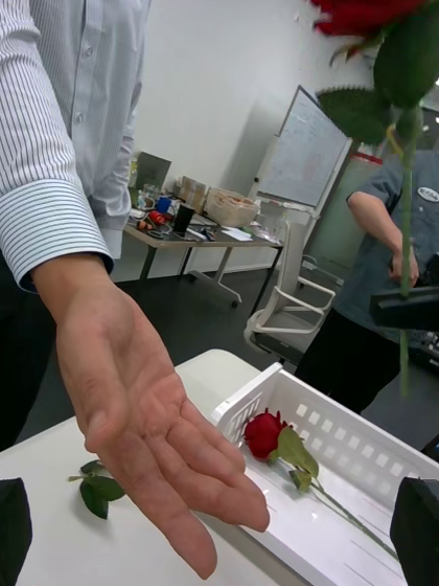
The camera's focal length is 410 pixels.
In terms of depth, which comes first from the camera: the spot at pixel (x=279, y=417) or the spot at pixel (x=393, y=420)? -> The spot at pixel (x=279, y=417).
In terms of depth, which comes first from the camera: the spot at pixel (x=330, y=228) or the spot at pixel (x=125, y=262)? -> The spot at pixel (x=125, y=262).
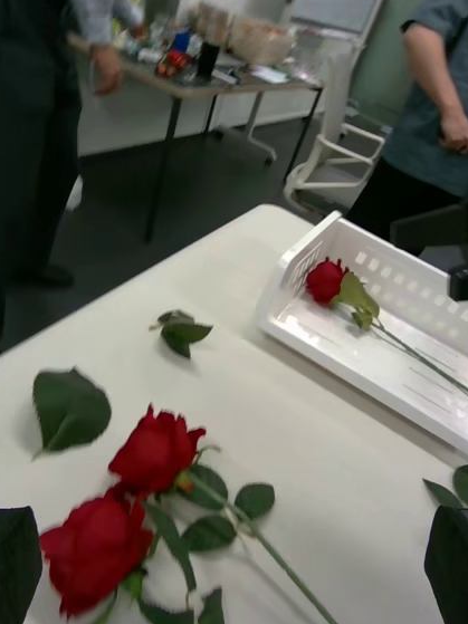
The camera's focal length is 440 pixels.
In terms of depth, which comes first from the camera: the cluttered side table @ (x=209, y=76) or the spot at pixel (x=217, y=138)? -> The cluttered side table @ (x=209, y=76).
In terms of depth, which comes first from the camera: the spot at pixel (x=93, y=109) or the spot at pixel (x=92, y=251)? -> The spot at pixel (x=92, y=251).
